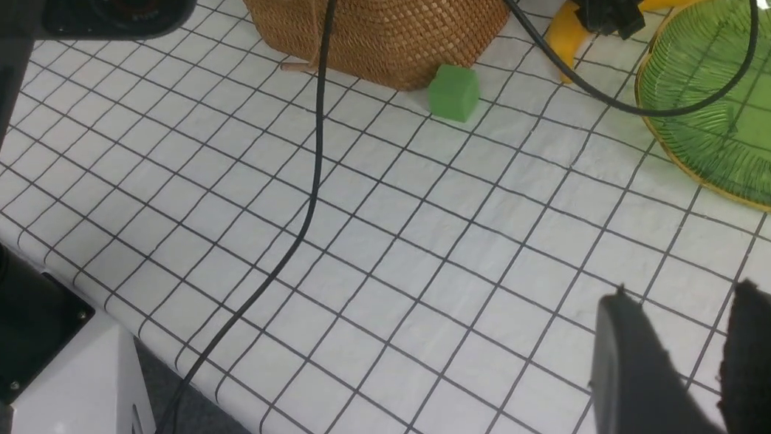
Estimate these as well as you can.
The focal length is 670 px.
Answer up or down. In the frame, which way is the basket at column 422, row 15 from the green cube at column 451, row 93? Up.
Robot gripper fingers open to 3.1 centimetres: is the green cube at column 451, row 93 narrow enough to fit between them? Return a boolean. False
